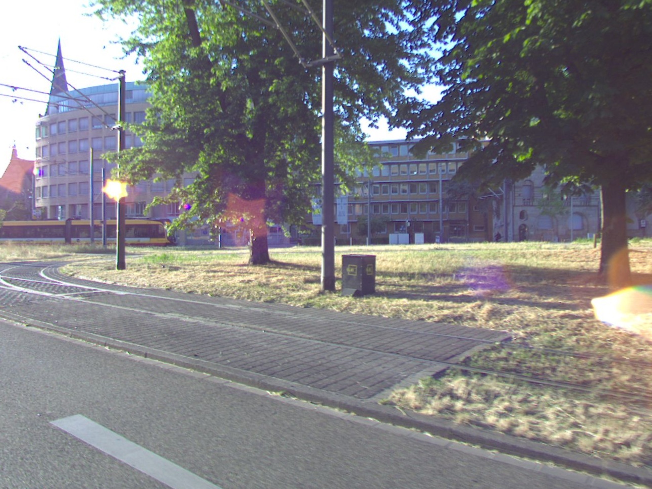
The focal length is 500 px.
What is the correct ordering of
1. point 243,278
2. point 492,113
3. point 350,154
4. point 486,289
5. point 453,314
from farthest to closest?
point 350,154 > point 243,278 > point 492,113 > point 486,289 > point 453,314

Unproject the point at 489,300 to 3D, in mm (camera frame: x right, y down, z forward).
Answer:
(3031, 1000, 9613)

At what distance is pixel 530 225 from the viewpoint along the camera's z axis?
75.3 m

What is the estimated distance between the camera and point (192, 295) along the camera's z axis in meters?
12.3

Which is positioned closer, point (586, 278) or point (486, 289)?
point (486, 289)

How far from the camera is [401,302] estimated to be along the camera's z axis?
32.6 feet

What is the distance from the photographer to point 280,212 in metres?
15.7

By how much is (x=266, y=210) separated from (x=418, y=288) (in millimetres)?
4999

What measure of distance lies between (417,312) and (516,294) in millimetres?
2254

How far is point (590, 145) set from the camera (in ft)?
34.9

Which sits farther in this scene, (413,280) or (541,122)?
(413,280)

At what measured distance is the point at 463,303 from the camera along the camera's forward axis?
959cm

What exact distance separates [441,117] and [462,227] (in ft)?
231

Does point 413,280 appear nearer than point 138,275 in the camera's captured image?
Yes

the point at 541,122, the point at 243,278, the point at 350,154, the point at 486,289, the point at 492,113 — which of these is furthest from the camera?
the point at 350,154

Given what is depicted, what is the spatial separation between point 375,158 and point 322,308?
1128 cm

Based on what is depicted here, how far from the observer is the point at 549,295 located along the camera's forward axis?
10.1m

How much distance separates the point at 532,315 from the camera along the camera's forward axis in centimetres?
826

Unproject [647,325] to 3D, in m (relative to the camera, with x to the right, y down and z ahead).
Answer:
(4.55, 1.11, 7.49)

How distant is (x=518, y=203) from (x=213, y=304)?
234 feet

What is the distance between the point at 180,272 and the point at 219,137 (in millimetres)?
4252

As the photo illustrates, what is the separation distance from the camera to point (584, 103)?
10526 mm

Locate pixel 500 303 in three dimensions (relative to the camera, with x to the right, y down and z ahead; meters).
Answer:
(3.09, 1.02, 9.23)
